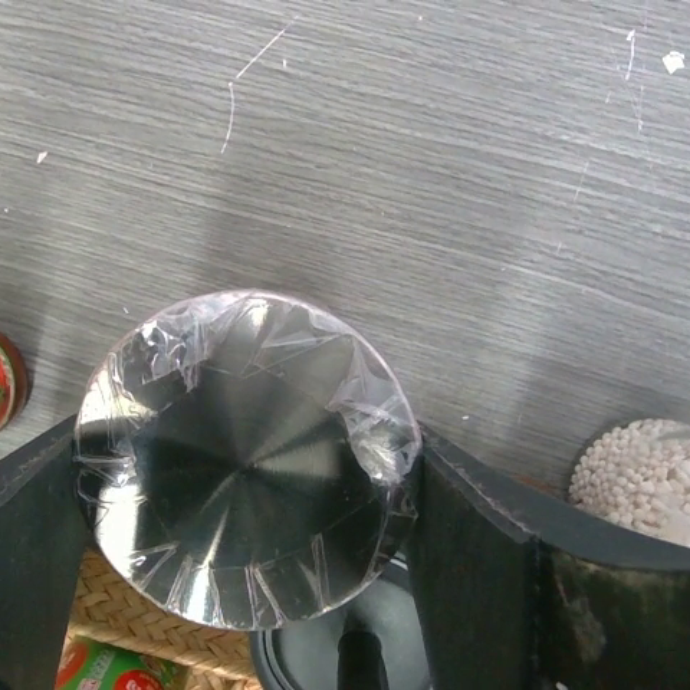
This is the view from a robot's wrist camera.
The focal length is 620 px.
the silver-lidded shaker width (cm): 7
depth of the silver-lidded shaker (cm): 12
